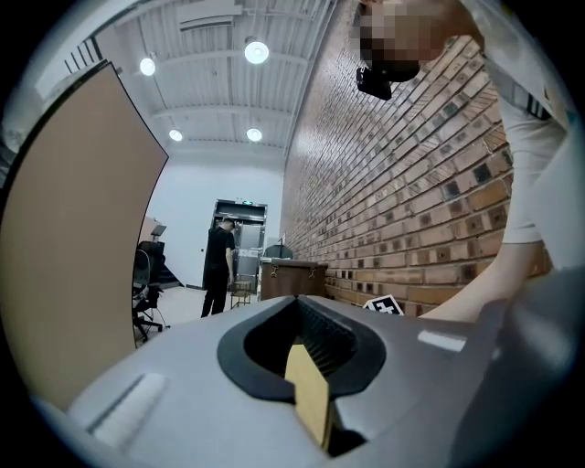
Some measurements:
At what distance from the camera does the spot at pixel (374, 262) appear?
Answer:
0.58 meters
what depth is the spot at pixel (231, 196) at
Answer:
4.69 meters
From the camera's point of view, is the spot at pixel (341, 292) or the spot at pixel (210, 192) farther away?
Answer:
The spot at pixel (210, 192)
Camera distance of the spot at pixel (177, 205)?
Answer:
4.08 meters
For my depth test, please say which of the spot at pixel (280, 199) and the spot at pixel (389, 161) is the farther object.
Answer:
The spot at pixel (280, 199)
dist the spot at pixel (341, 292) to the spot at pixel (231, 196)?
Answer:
4.93 meters
